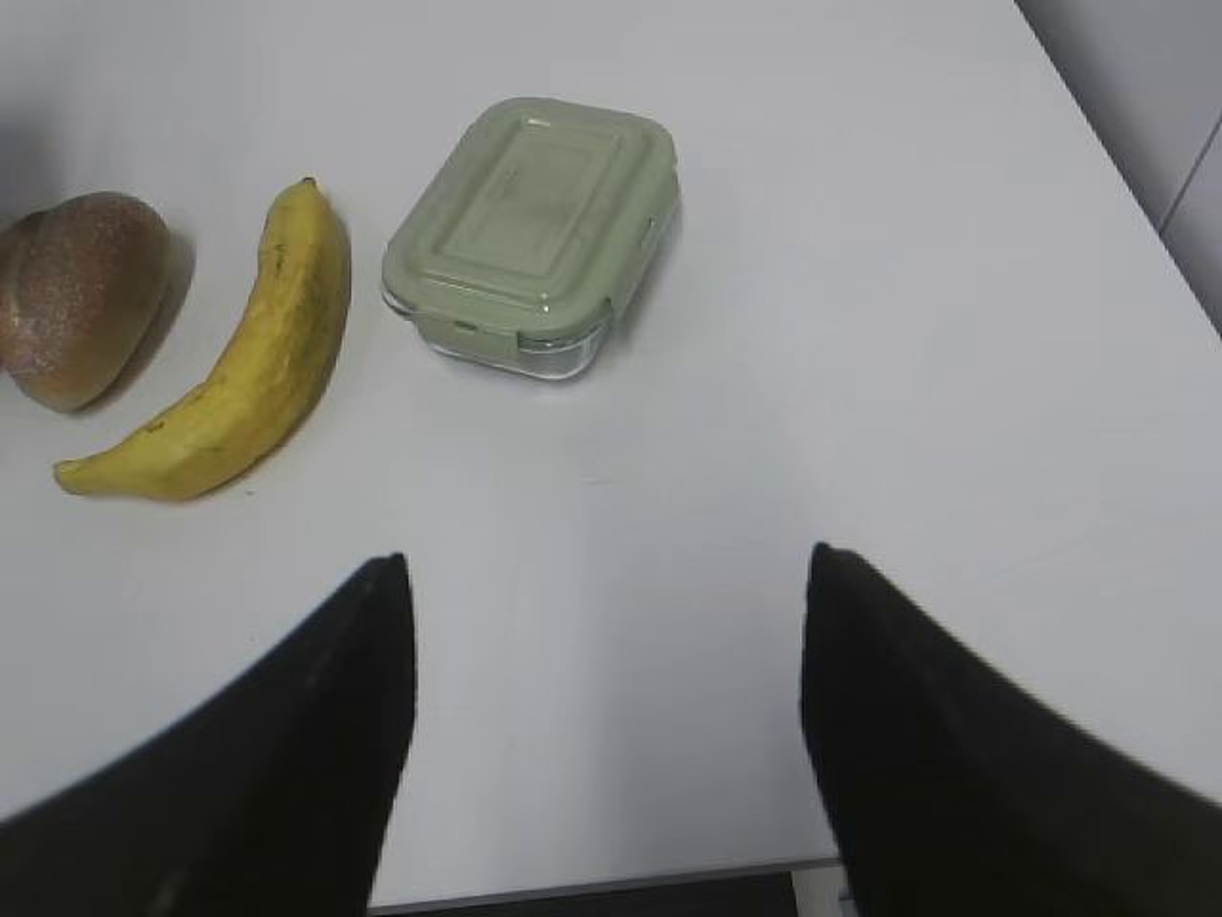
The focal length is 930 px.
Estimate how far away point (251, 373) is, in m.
0.390
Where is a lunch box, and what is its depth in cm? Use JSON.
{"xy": [537, 230], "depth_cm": 39.8}
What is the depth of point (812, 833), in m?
0.311
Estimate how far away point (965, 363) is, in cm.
41.5
